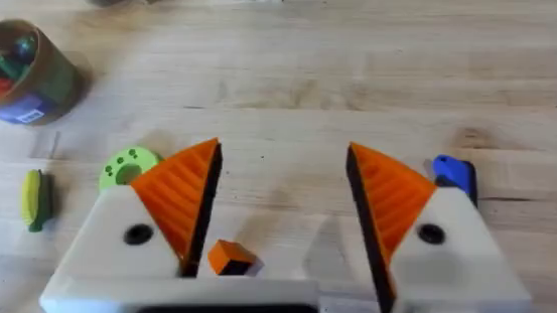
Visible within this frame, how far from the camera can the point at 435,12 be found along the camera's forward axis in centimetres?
49.7

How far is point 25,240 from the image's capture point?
509 mm

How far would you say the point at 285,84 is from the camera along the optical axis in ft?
1.664

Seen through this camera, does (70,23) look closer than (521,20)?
No

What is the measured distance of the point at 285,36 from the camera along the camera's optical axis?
53.3 centimetres

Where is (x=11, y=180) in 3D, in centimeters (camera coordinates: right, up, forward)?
(-39.7, -3.6, 54.7)

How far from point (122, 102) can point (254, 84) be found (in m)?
0.206

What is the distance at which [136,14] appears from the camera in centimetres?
60.7

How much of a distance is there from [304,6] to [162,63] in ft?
0.764

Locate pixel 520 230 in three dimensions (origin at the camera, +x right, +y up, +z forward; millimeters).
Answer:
(255, -79, 393)

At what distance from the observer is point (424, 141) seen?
0.443 m

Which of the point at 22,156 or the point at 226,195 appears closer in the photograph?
the point at 226,195

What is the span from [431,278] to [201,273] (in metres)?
0.372

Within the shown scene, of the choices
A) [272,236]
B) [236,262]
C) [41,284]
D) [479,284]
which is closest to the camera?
[479,284]

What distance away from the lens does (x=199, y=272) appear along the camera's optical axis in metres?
0.445

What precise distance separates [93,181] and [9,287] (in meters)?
0.170

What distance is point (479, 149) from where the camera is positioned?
0.428m

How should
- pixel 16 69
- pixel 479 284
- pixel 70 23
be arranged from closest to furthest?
pixel 479 284 < pixel 16 69 < pixel 70 23

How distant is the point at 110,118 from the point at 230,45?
209mm

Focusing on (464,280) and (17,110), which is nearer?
(464,280)

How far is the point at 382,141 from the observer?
453 millimetres

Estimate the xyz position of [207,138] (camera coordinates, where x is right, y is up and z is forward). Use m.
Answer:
(-0.096, 0.025, 0.503)

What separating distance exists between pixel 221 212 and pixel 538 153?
0.374 m
